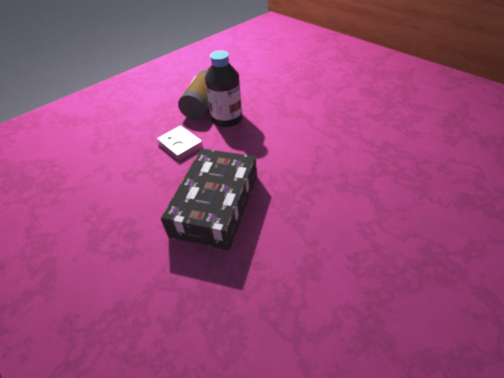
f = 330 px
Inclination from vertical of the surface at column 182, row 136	90 degrees
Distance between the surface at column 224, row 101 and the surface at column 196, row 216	9.5 inches
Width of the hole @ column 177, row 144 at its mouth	0.7 inches
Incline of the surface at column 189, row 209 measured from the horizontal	0 degrees
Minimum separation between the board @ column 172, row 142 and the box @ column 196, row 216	1.8 inches
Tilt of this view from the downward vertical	43 degrees
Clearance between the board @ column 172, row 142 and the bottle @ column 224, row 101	2.1 inches
